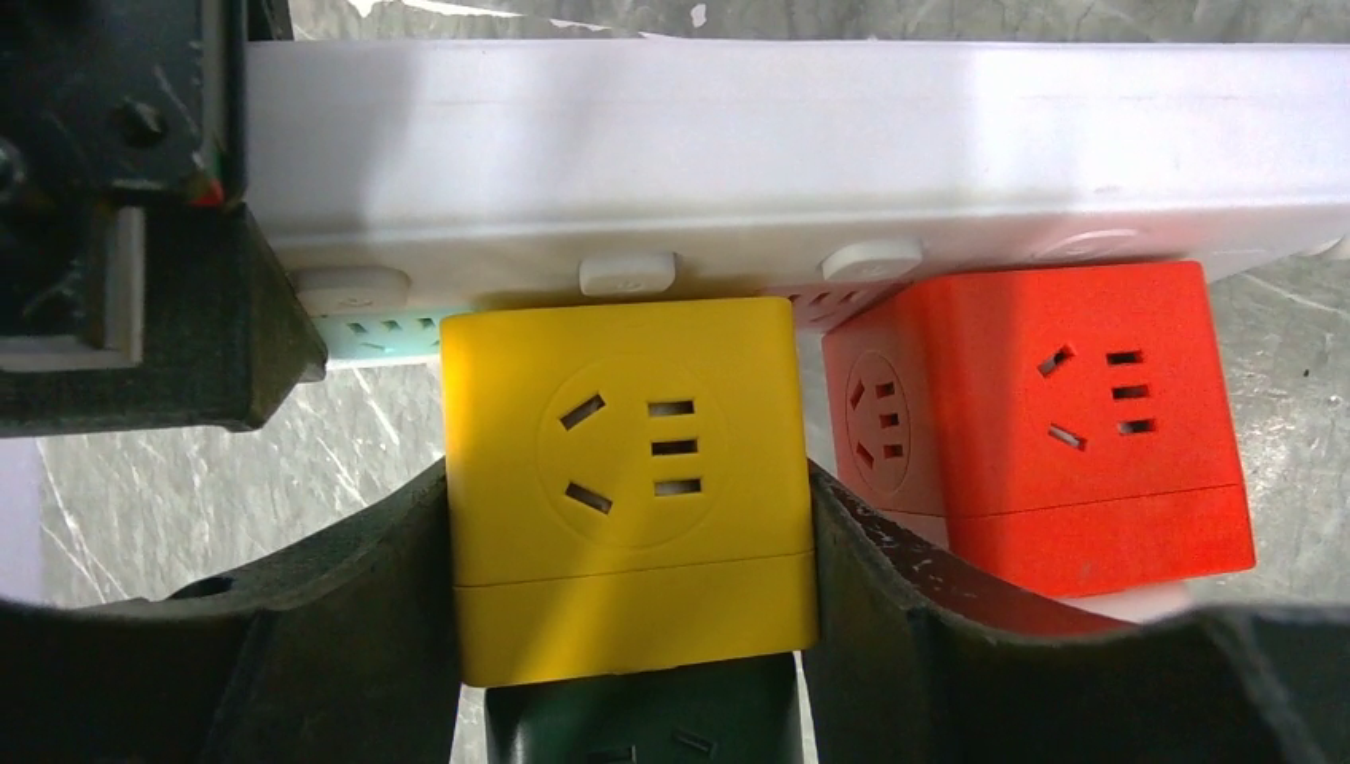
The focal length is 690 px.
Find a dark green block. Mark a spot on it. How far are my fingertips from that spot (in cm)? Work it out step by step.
Where the fingertips would meet: pixel (645, 467), depth ~ 14.9 cm
Dark green block: pixel (710, 712), depth ~ 11.4 cm
Forward = object depth - fingertip depth = 11.4 - 14.9 = -3.5 cm
Right of the fingertips ~ 1.2 cm
Down from the fingertips ~ 3.7 cm
Straight-line distance = sqrt(forward**2 + right**2 + down**2) = sqrt((-3.5)**2 + 1.2**2 + 3.7**2) = 5.2 cm
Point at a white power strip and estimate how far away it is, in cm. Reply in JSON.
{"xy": [470, 166], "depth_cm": 8.8}
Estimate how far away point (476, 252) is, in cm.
9.2
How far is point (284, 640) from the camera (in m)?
0.068
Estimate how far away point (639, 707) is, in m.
0.112
